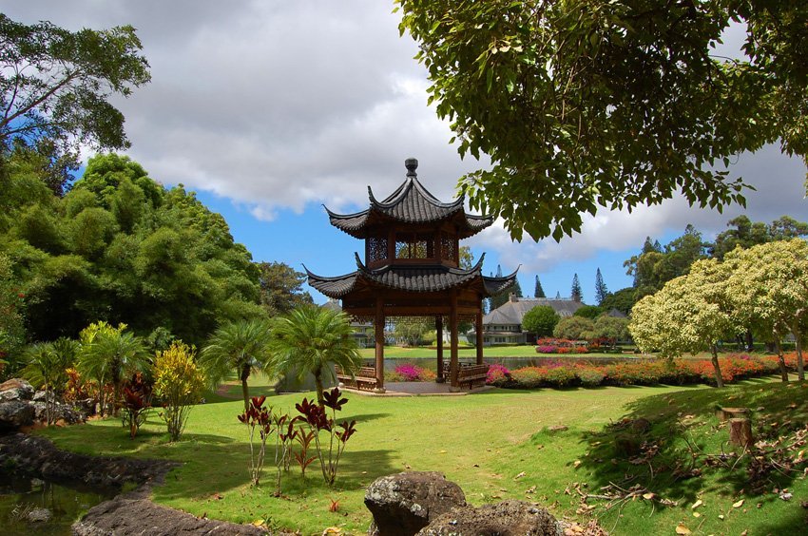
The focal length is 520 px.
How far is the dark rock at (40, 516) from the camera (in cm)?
758.2
